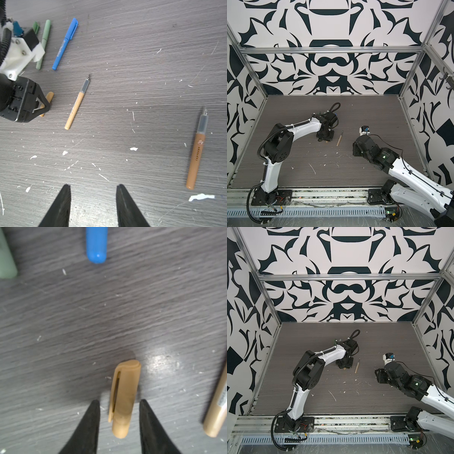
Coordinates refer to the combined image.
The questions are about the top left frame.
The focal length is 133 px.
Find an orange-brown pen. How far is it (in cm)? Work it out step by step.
Pixel: (195, 155)
Edges: (189, 189), (205, 109)
Span in the image = √((205 − 189)² + (189 − 109)²) = 82 px
Real span ≈ 12.0 cm
Distance = focal length × real span ÷ span in the image = 133 × 12.0 ÷ 82 = 19.5 cm
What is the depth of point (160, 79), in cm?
25.6
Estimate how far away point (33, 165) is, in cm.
28.8
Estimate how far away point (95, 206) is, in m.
0.234
